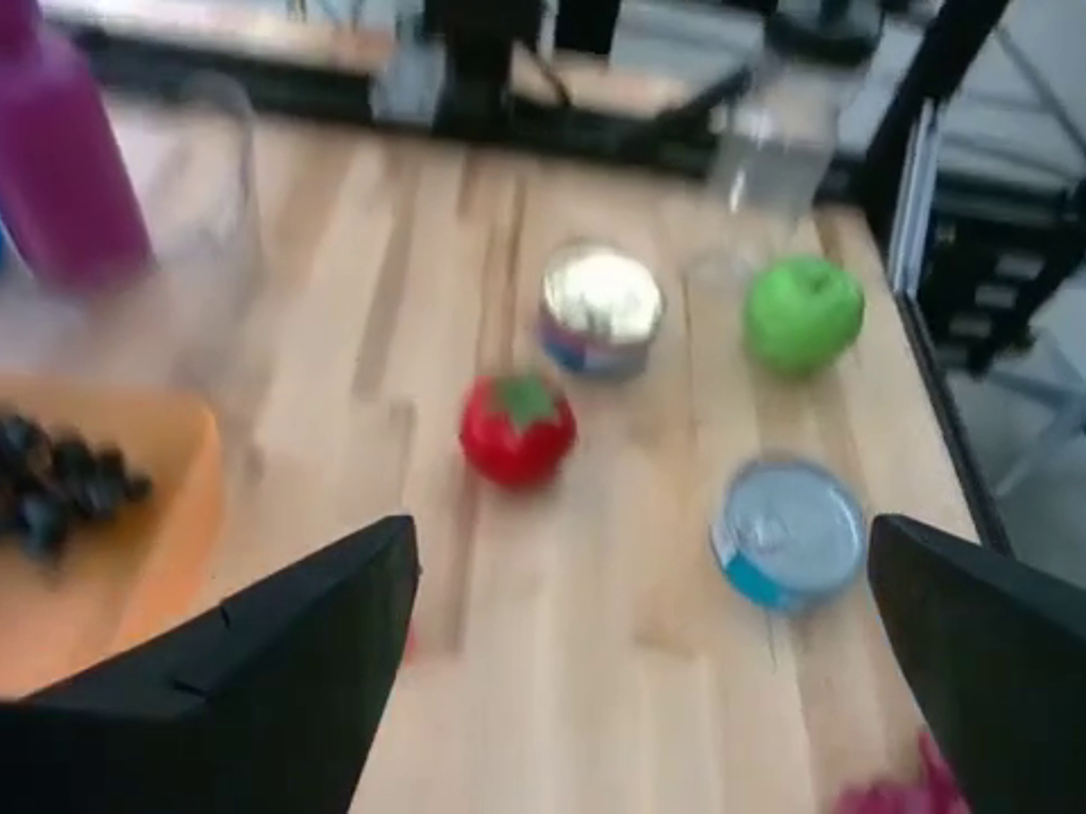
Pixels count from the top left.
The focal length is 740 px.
A puck slides from the green apple at <806, 295> horizontally toward the left border of the image. Will it go over the image's central vertical line?
yes

Stitching this image onto the left end of a panorama, would the green apple at <806, 295> sit nearer the stitch line than the far edge?
yes

A graduated filter darkens the photo progressively toward its top edge. Which of the red tomato at <519, 426> or the green apple at <806, 295> gets darkened more?
the green apple

